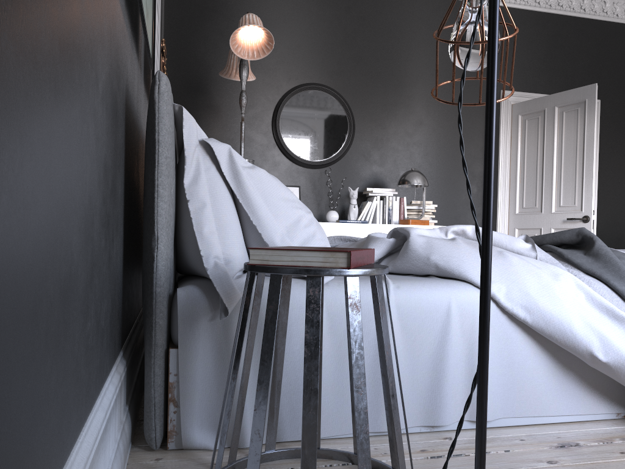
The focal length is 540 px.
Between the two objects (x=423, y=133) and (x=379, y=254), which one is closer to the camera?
(x=379, y=254)

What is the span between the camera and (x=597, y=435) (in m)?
2.10

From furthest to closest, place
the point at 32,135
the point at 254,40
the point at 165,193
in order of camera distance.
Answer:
the point at 254,40
the point at 165,193
the point at 32,135

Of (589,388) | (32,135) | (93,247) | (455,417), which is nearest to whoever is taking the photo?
(32,135)

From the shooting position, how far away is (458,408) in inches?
83.0

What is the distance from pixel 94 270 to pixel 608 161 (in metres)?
7.08

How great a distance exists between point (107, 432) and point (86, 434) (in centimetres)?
25

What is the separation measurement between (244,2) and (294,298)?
4.68 meters

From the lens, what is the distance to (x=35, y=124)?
0.74 m

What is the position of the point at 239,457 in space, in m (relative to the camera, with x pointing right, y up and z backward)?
(-0.25, -0.71, -1.82)

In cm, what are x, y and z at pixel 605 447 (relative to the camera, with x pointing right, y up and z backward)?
(107, -74, -198)

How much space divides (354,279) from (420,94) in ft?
17.4

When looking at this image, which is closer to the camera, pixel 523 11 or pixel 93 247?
pixel 93 247

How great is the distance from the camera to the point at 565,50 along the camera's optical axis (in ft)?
21.8

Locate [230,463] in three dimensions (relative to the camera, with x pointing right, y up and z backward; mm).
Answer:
(-254, -675, -1677)

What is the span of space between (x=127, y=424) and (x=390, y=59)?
17.3 ft

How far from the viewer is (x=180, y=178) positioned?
2.02 metres

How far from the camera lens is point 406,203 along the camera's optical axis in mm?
6178

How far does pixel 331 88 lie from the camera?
590 centimetres

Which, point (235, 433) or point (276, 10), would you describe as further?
point (276, 10)

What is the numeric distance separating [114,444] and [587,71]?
706 centimetres

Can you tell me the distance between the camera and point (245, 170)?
206 cm

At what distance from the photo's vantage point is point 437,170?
20.5 feet
